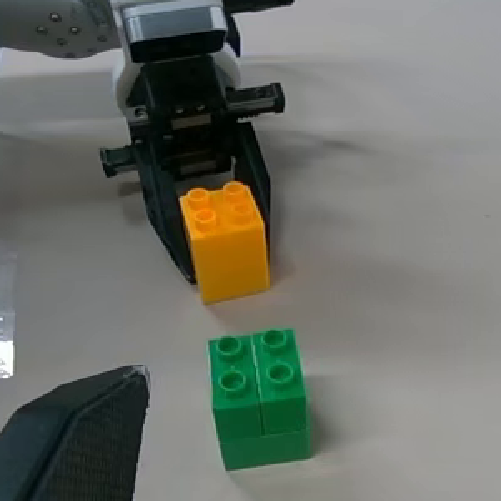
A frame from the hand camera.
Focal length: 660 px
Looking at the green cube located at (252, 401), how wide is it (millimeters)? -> 30
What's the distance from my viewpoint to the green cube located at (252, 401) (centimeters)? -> 21.2
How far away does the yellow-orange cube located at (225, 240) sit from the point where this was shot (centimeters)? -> 27.2
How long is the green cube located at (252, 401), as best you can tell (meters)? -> 0.046
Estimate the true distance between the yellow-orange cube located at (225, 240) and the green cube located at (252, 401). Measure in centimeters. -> 8.5
